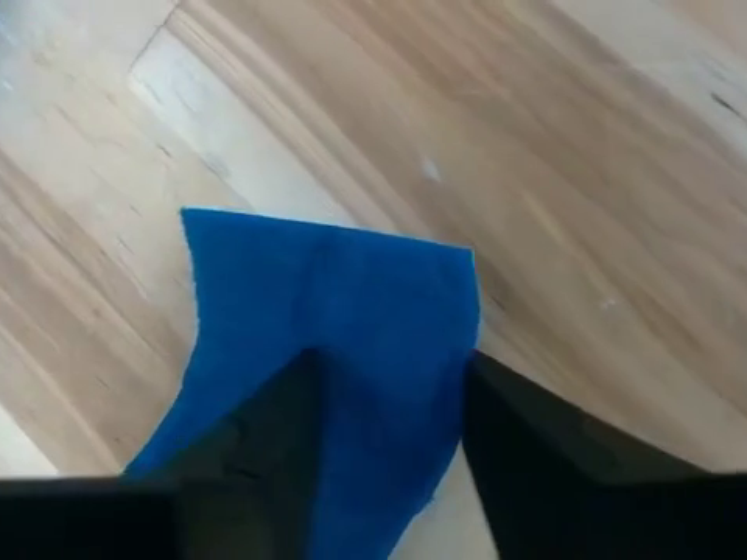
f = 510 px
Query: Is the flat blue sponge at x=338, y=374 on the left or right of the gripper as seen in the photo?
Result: left
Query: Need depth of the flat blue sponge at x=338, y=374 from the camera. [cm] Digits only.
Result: 10.4
